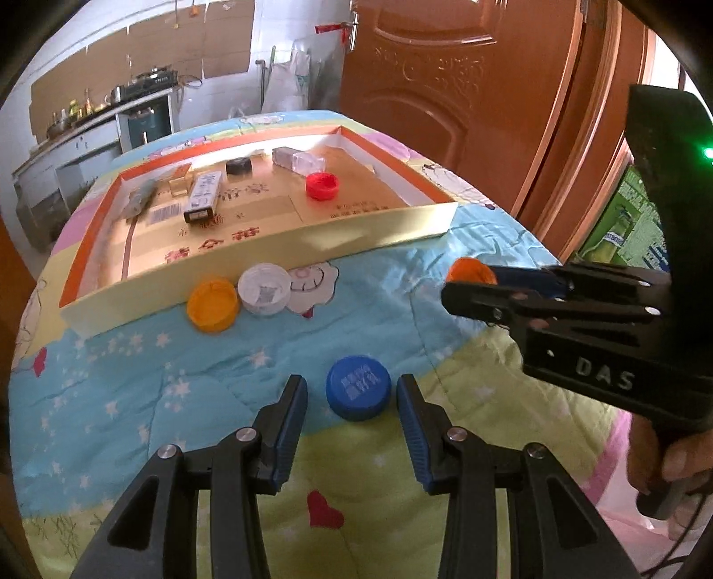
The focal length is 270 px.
<question>What's the 3D distance the white cap at (263,288) to the blue cap at (358,386)? A rough figure will do.</question>
<answer>About 77 millimetres.</answer>
<question>how far away is the white cap at (263,288) from the camera in this shot
A rough figure will do.</question>
<answer>About 149 millimetres.</answer>
<question>How far away from the viewer does the yellow-orange cap at (211,305) sit? A rough figure will do.</question>
<answer>About 140 millimetres.</answer>
<question>Where along the depth axis is the blue cap at (358,386), counting from the camera? A rough figure will do.</question>
<answer>About 117 millimetres.</answer>
<question>Could you estimate how far the point at (480,456) is from the camera? A rough figure will do.</question>
<answer>About 66 millimetres.</answer>
<question>How far is the point at (269,128) from where the picture was taken? A rough figure will do.</question>
<answer>About 395 millimetres.</answer>
